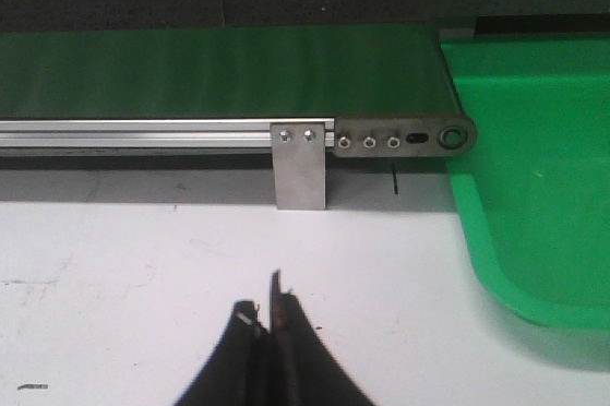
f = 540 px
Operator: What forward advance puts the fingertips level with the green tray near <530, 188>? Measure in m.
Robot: Approximately 0.242 m.
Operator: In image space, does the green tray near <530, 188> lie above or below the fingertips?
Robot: The green tray near <530, 188> appears above the fingertips in the picture.
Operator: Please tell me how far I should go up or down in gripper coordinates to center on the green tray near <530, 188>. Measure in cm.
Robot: You'd move 5.3 cm down.
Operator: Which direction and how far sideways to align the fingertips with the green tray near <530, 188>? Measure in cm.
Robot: Approximately 17.7 cm to the right.
